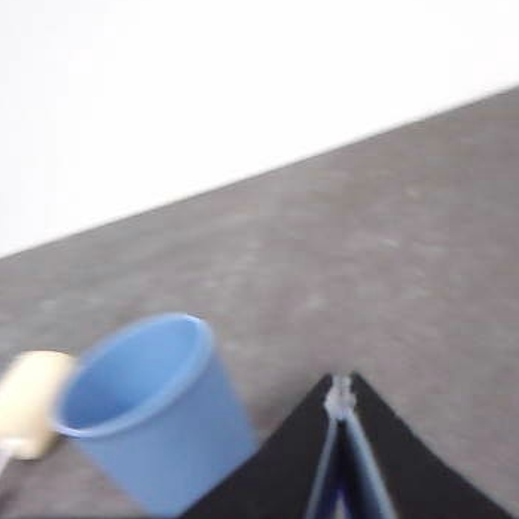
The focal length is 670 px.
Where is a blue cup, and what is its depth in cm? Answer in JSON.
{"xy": [179, 440], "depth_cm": 30.3}
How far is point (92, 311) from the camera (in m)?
0.67
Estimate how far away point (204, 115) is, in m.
0.80
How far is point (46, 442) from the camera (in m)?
0.50
